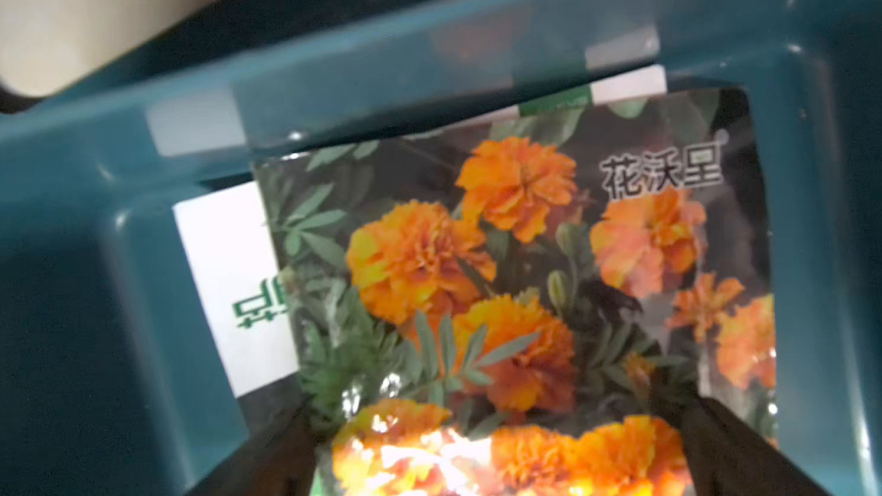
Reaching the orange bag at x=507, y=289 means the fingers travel 0.2 centimeters right, 3.1 centimeters up and 1.2 centimeters forward.
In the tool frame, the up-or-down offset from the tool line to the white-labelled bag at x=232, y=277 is 3.1 centimeters up.
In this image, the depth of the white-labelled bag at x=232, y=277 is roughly 9.7 centimeters.
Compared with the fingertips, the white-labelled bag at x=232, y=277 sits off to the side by 6.5 centimeters left.
